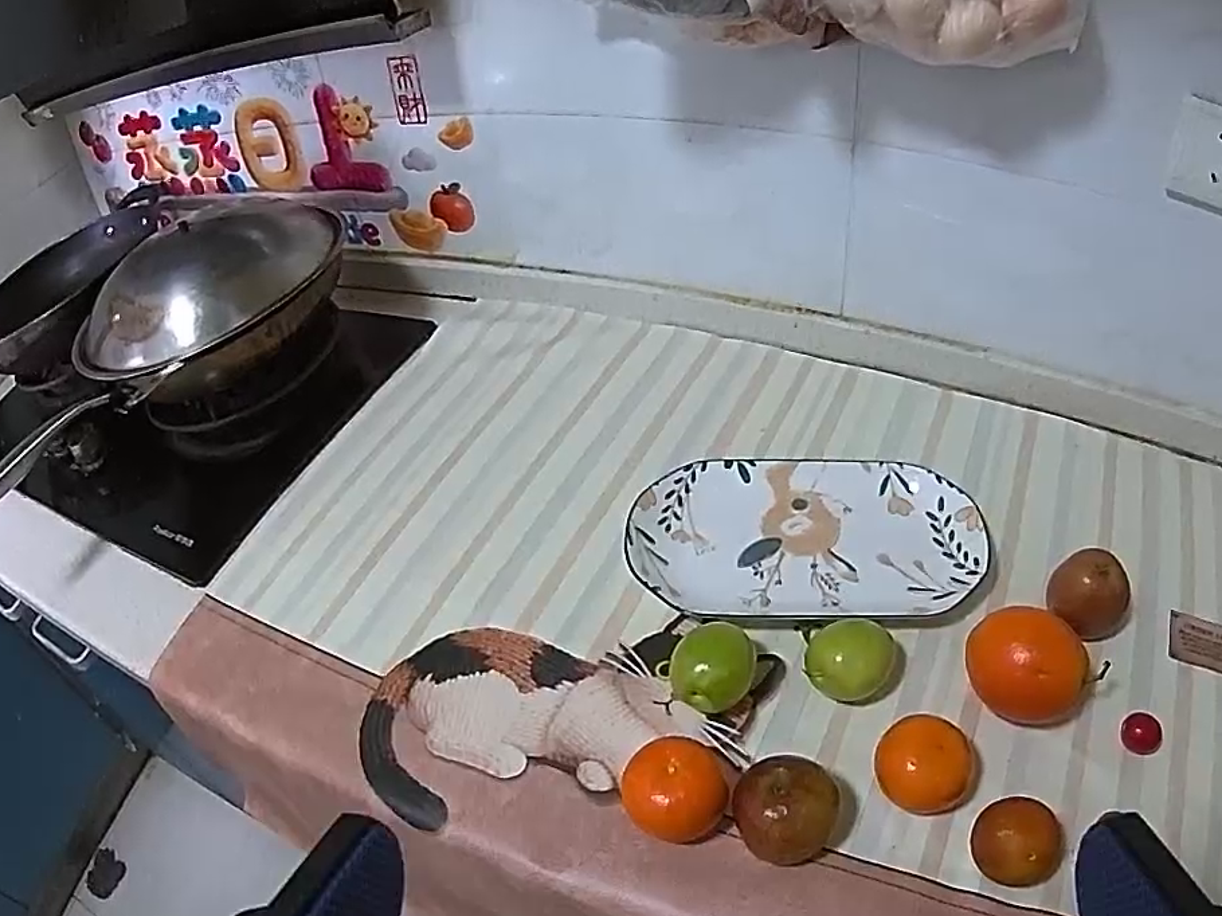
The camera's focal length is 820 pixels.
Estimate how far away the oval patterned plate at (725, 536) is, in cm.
62.9
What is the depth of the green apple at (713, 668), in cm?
53.2
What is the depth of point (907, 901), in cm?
46.0
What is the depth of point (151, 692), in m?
0.570
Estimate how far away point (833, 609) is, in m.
0.589
